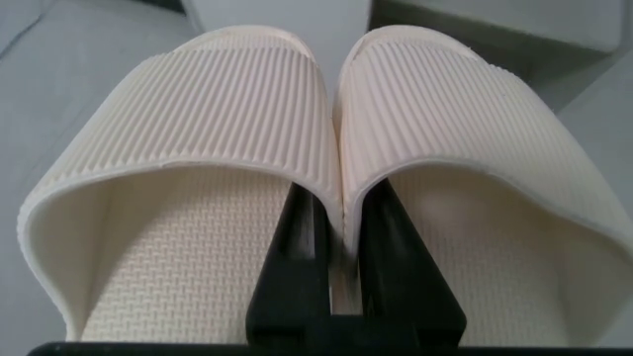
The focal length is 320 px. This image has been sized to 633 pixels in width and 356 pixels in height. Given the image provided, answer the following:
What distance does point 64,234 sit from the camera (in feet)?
0.37

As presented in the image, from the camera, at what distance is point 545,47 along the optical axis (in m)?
0.37

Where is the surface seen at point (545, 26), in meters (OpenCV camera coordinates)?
(0.254, -0.168, 0.356)

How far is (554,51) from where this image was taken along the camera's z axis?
371mm

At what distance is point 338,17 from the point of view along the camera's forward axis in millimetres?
404

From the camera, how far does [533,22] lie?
1.181 ft

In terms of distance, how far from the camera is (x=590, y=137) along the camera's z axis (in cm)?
35.5

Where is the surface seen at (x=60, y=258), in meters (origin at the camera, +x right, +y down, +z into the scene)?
(-0.090, 0.029, 0.112)

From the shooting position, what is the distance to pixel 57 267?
0.362 ft

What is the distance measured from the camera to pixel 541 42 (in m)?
0.36

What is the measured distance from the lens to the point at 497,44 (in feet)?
1.29
